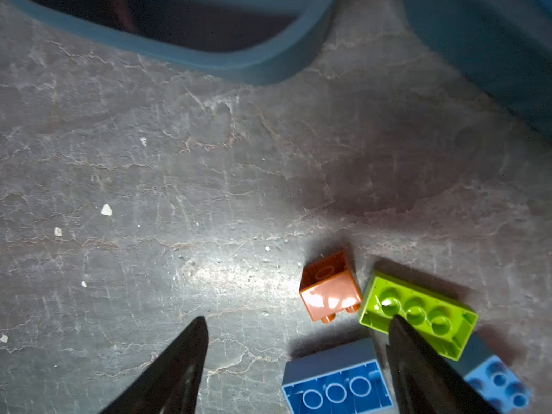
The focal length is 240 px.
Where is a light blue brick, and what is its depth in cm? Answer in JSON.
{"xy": [332, 382], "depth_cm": 14.9}
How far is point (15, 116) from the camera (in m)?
0.18
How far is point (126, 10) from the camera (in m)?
0.15
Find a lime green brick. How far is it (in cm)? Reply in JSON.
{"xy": [438, 316], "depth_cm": 14.5}
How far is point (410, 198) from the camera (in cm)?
15.1
